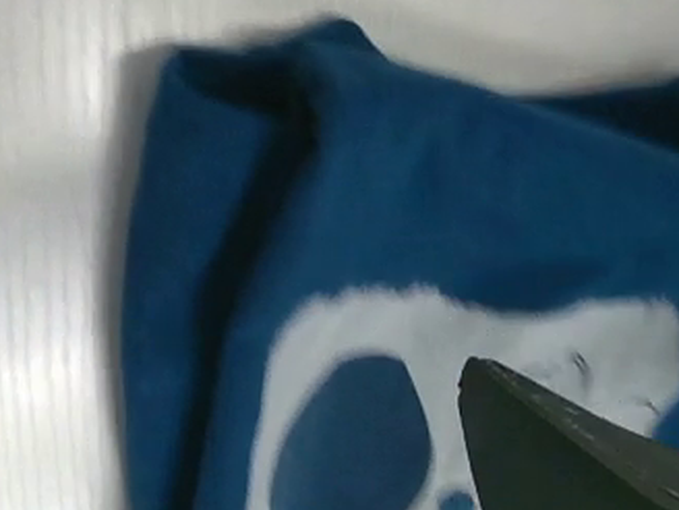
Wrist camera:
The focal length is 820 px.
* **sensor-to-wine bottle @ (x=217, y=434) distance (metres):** Wine bottle not visible.
